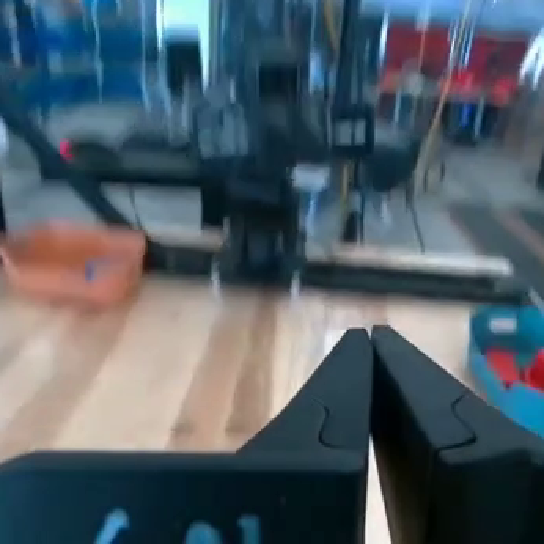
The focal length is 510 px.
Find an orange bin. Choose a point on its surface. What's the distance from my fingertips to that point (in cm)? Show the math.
Where the fingertips would meet: at (368, 352), depth ≈ 10.9 cm
Orange bin: at (71, 263), depth ≈ 62.7 cm
Forward = object depth - fingertip depth = 62.7 - 10.9 = 51.8 cm
Right of the fingertips ≈ -31.6 cm
Down from the fingertips ≈ -2.1 cm
Distance = √(forward² + right² + down²) = √(51.8² + (-31.6)² + (-2.1)²) = 60.7 cm
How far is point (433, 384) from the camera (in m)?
0.078
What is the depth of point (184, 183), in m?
0.979
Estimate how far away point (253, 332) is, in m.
0.587
